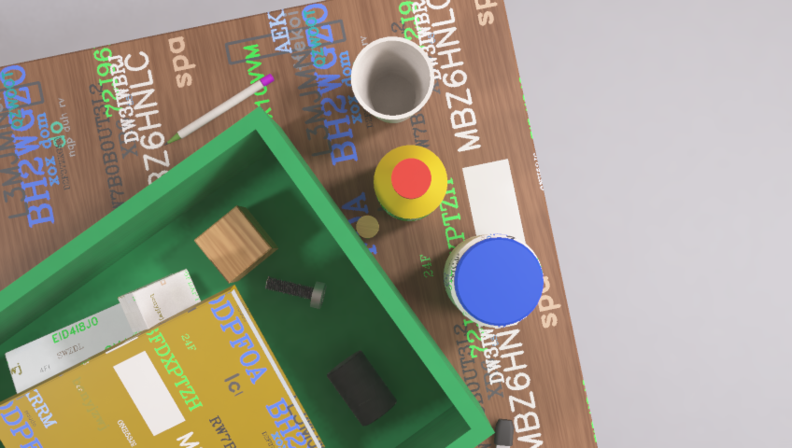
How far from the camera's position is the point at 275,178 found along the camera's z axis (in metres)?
0.765

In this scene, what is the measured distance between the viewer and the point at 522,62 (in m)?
1.623

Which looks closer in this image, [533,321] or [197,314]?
[197,314]

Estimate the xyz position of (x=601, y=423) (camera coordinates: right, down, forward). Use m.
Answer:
(0.381, 0.369, 1.607)

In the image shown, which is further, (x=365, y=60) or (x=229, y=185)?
(x=229, y=185)

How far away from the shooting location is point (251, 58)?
2.528ft

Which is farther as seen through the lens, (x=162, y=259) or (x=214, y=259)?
(x=162, y=259)

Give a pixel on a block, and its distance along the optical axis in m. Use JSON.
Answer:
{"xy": [236, 244], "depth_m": 0.718}

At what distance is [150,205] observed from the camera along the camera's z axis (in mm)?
653

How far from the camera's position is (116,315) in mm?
734

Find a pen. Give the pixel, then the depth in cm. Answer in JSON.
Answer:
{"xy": [221, 108], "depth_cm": 76.2}

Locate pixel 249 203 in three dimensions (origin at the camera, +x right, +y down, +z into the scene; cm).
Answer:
(-12.9, -1.9, 76.5)

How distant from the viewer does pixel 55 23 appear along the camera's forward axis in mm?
1625

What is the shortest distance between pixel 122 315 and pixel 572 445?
1.328 feet

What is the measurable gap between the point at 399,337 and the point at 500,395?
0.336ft

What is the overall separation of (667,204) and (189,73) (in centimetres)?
109.6

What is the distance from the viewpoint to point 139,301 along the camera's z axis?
0.648 meters

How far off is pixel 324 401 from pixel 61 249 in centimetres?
25.8

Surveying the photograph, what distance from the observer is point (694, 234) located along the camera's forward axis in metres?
1.615
